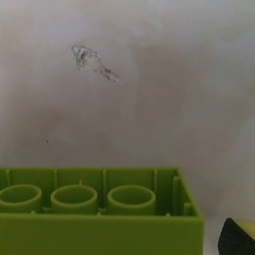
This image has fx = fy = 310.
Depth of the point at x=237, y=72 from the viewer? Around 9.6cm
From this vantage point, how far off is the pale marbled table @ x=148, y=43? Around 9.3cm
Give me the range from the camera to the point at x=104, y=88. Around 9.6cm
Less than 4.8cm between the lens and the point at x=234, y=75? No
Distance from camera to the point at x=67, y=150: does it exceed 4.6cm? Yes
